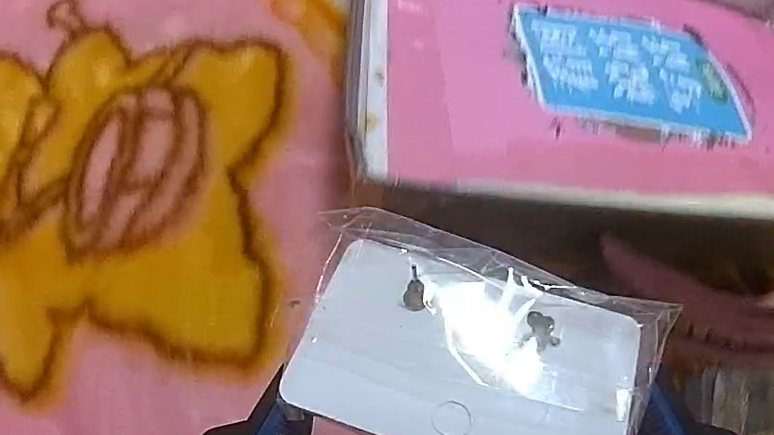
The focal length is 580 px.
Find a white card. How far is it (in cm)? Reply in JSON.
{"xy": [512, 379], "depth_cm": 9.8}
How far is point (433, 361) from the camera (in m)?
0.099
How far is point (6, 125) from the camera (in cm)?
18.7
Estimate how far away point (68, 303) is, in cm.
15.8
